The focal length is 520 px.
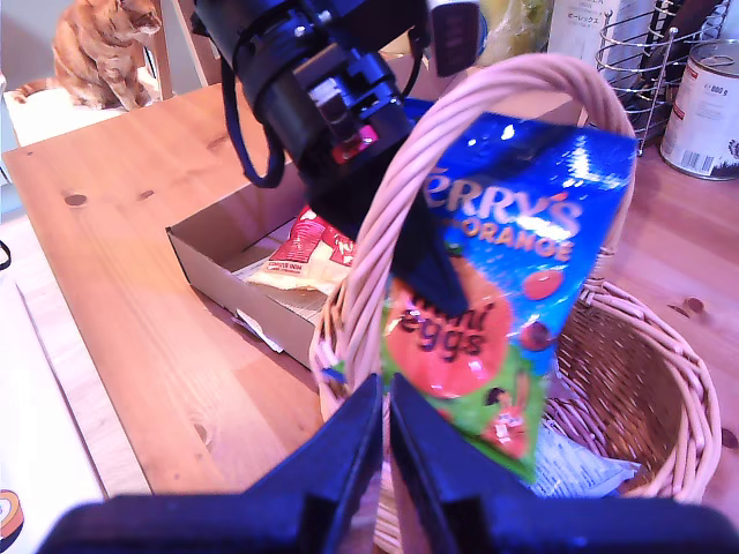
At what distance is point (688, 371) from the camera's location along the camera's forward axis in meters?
0.253

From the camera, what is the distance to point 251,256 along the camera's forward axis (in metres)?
0.539

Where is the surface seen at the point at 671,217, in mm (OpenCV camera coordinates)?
(306, -65, 546)

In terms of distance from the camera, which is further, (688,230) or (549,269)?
(688,230)

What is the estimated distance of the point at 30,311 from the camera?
50.5 cm

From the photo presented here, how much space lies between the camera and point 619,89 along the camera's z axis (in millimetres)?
645

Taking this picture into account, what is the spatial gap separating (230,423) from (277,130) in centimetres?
24.4

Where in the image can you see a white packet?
(577, 466)

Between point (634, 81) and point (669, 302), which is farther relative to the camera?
point (634, 81)

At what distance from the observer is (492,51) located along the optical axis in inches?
29.35

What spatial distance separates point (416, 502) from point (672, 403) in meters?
0.215

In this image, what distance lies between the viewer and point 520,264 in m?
0.222

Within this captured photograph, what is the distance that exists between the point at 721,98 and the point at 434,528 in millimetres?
615

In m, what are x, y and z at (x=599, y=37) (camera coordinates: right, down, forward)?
(0.287, -0.313, 0.678)

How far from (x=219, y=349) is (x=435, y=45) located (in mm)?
309

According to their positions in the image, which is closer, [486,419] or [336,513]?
[336,513]

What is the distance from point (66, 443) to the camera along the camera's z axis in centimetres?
39.3

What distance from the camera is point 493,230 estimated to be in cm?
22.6
